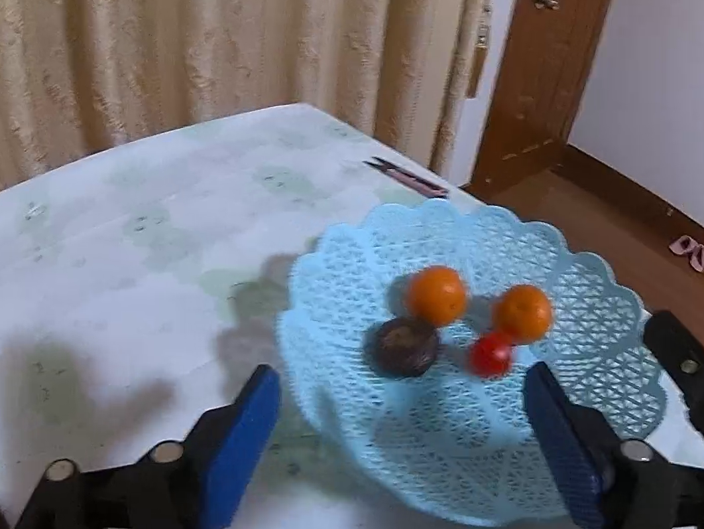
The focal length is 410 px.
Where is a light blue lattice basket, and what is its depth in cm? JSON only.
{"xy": [472, 494], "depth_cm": 15.5}
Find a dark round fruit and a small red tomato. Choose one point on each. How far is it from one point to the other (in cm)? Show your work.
Dark round fruit: at (406, 348), depth ≈ 22.0 cm
Small red tomato: at (489, 353), depth ≈ 22.8 cm
Offset in the image plane ≈ 4.8 cm
Depth offset = 22.8 − 22.0 = 0.8 cm
Distance = √(offset in the image plane² + depth offset²) = √(4.8² + 0.8²) = 4.9 cm
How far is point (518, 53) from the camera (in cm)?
138.8
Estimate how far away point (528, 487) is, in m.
0.162
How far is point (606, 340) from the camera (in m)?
0.237
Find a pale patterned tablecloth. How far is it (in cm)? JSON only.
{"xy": [128, 302], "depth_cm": 23.9}
